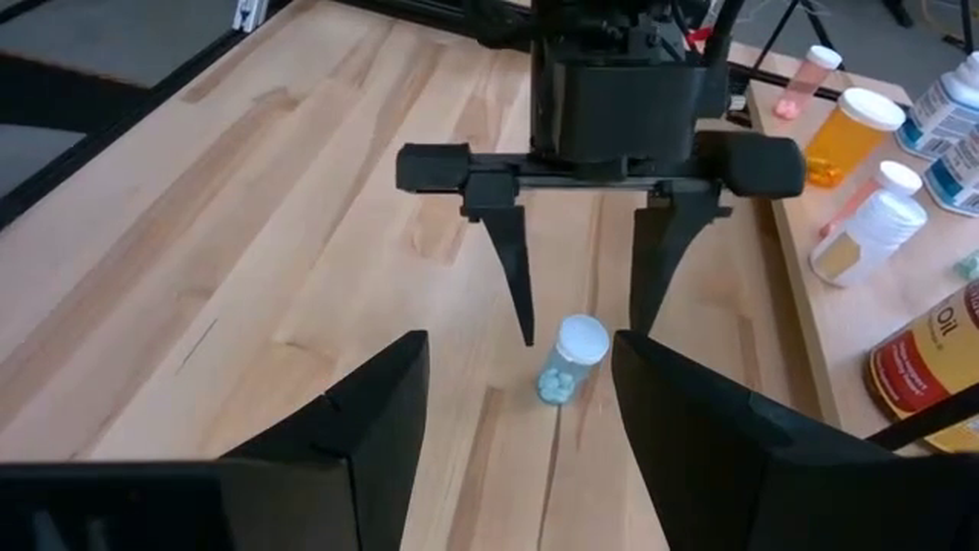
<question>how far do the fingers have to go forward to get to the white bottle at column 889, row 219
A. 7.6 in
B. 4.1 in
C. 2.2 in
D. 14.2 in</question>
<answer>A</answer>
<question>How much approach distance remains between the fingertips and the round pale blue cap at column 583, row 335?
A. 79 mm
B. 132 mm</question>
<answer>B</answer>
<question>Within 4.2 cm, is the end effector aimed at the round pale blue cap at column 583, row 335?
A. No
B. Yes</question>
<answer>A</answer>
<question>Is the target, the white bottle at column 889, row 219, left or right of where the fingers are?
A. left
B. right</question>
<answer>B</answer>
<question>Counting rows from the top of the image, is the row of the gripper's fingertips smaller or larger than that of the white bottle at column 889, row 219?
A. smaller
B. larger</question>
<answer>B</answer>
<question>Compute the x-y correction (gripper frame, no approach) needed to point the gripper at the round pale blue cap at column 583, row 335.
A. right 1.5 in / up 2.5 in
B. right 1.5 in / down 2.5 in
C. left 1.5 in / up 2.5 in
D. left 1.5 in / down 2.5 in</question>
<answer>B</answer>
